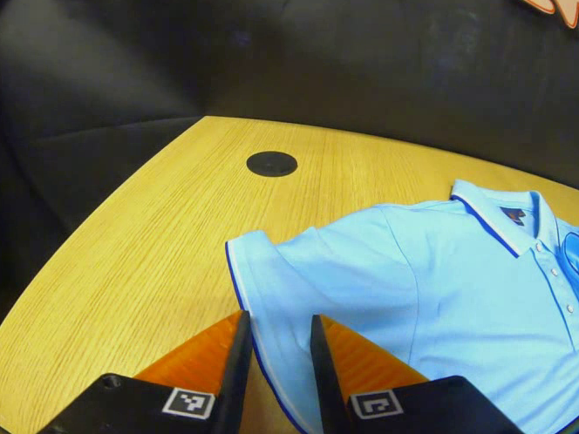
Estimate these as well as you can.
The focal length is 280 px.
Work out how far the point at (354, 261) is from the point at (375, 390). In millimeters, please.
Roughly 109 millimeters in a straight line.

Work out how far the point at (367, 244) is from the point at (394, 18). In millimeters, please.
Roughly 306 millimeters in a straight line.

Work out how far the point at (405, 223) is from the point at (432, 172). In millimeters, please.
Roughly 141 millimeters in a straight line.

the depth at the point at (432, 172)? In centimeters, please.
The camera is 30.2 centimeters from the point at (432, 172).

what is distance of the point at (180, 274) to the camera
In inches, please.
The depth is 6.2 inches.

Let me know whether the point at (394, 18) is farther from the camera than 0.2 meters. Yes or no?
Yes

